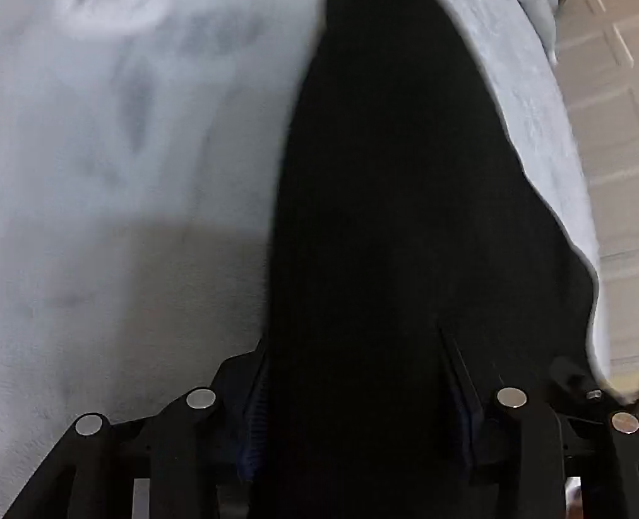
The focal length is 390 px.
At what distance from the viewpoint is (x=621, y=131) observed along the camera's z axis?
1.218 m

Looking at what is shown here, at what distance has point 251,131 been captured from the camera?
12.0 centimetres

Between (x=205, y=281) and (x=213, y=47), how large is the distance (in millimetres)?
76

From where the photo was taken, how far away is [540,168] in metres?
0.413

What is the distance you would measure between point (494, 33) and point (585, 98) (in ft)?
4.643

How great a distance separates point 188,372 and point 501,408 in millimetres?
74

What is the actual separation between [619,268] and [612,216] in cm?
20.9

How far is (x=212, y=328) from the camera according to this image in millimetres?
101

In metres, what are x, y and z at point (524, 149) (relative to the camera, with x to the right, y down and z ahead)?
(0.221, -0.117, 0.372)

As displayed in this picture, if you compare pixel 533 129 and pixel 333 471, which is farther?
pixel 533 129

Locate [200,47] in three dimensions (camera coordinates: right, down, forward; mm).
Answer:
(-40, -67, 109)

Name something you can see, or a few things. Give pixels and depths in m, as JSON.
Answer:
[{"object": "pale grey bedspread", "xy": [41, 182], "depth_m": 0.073}]

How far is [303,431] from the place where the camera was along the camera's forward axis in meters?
0.090

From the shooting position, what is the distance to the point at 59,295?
0.241 ft

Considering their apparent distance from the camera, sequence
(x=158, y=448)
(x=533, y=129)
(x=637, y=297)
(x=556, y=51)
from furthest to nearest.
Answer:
(x=556, y=51)
(x=637, y=297)
(x=533, y=129)
(x=158, y=448)

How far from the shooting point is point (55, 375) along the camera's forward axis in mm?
70

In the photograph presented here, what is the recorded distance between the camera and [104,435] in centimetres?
6.4

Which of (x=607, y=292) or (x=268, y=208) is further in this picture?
(x=607, y=292)
